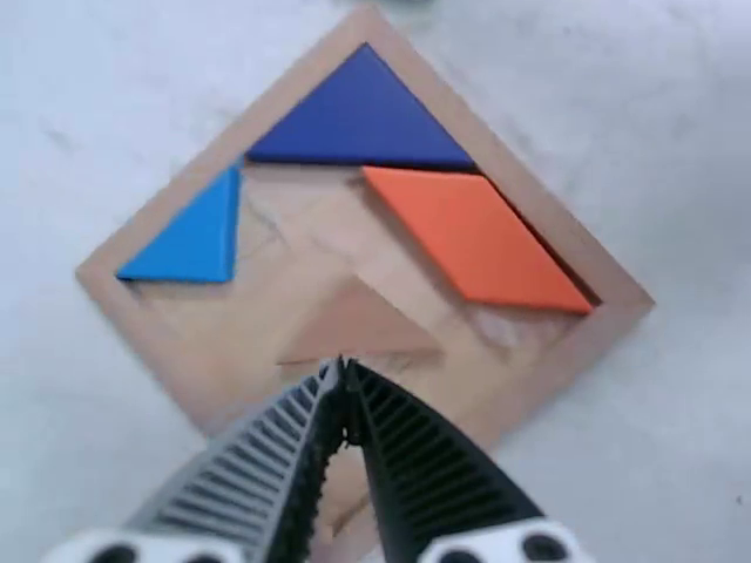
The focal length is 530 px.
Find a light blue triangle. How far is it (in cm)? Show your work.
Pixel: (194, 241)
Endpoints: (174, 216), (233, 278)
Apparent size = √((233 - 174)² + (278 - 216)²) = 86 px
Actual size ≈ 2.5 cm
Distance = focal length × actual size / apparent size = 530 × 2.5 / 86 = 15.4 cm
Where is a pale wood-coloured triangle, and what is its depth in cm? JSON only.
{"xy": [358, 326], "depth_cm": 15.8}
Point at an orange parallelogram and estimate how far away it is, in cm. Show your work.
Pixel: (474, 233)
Endpoints: (441, 270), (512, 210)
Apparent size = √((512 - 441)² + (270 - 210)²) = 93 px
Actual size ≈ 2.5 cm
Distance = focal length × actual size / apparent size = 530 × 2.5 / 93 = 14.2 cm
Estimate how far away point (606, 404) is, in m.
0.150
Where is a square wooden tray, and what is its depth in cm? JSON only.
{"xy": [222, 333], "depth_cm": 16.3}
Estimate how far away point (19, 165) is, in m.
0.175
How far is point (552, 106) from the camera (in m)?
0.155
